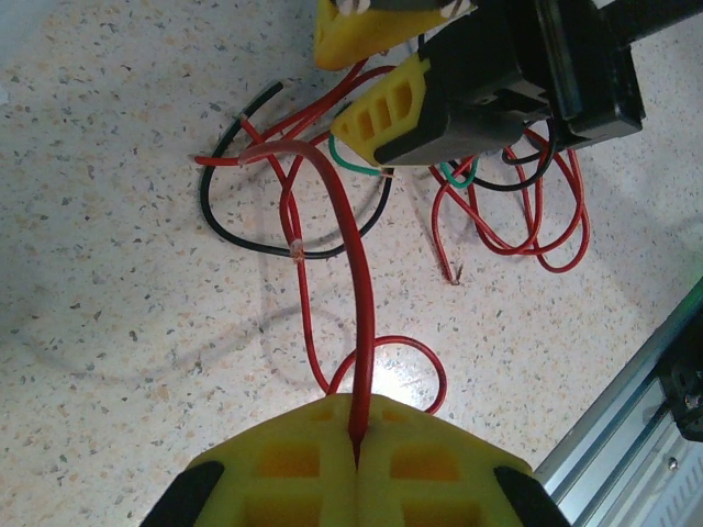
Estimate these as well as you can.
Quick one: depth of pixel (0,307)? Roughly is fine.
Looks like 14 centimeters.

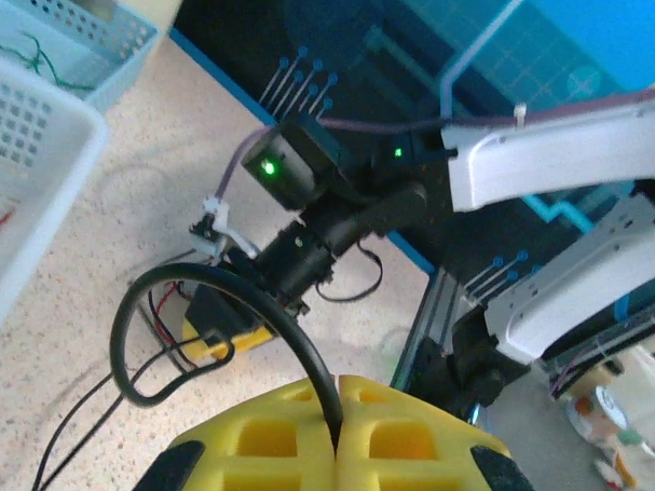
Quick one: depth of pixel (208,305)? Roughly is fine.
Looks like 35 centimeters.

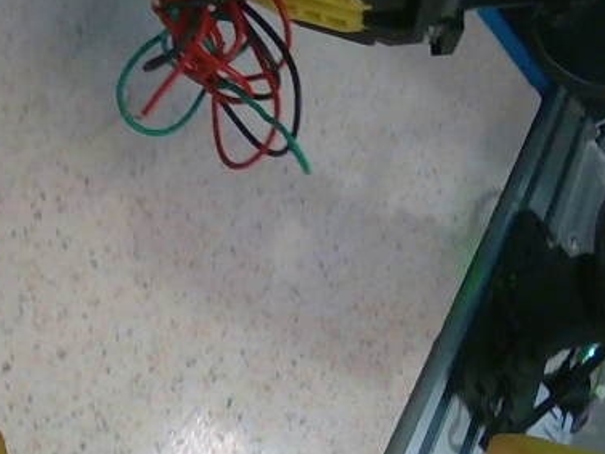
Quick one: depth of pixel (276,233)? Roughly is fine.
Looks like 37 centimeters.

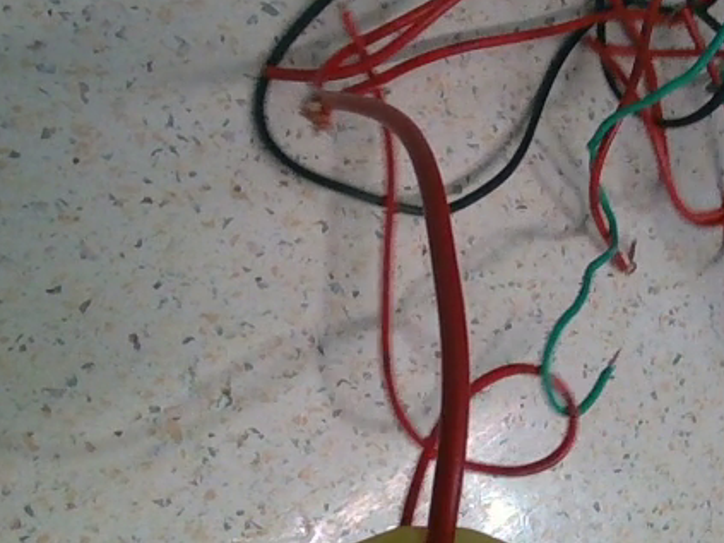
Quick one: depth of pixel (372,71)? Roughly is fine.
Looks like 20 centimeters.

